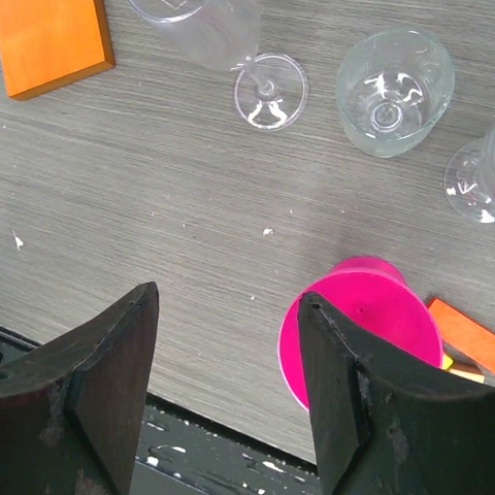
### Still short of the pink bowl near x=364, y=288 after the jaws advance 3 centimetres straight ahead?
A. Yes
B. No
A. Yes

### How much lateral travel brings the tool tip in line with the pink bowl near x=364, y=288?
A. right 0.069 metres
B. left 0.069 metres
A. right 0.069 metres

